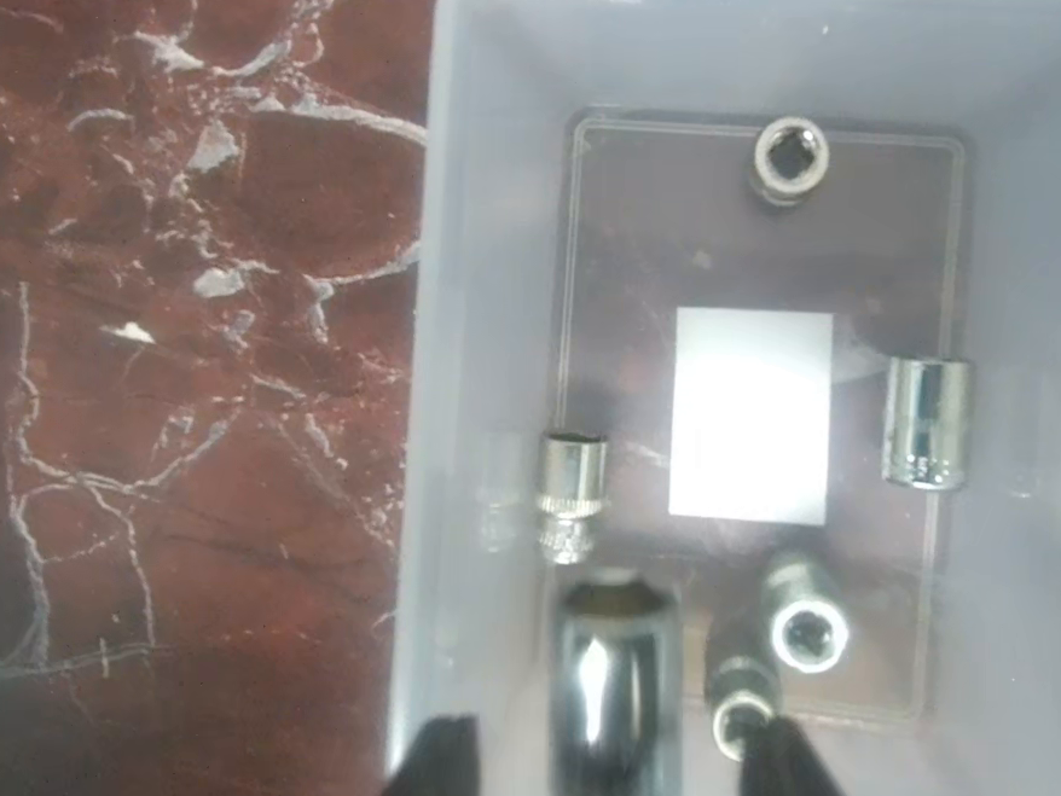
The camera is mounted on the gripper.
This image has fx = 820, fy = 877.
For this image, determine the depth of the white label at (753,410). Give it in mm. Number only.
189
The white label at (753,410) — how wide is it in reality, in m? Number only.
0.036
